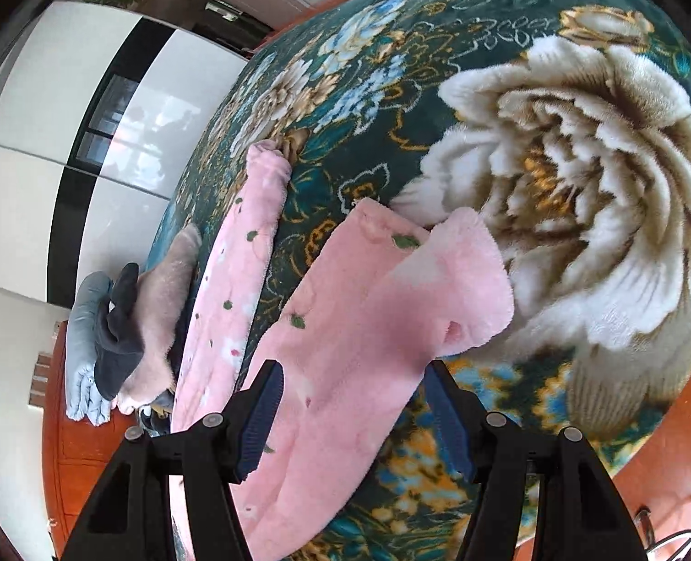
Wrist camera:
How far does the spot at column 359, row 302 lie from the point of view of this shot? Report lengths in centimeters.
16.2 centimeters.
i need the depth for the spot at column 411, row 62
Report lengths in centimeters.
20.2 centimeters.
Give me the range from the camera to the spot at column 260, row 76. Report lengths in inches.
25.9 inches.
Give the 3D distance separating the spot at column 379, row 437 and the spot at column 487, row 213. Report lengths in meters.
0.136 meters.
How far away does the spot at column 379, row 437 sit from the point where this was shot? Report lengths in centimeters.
13.8 centimeters.
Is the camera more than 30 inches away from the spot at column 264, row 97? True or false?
False.
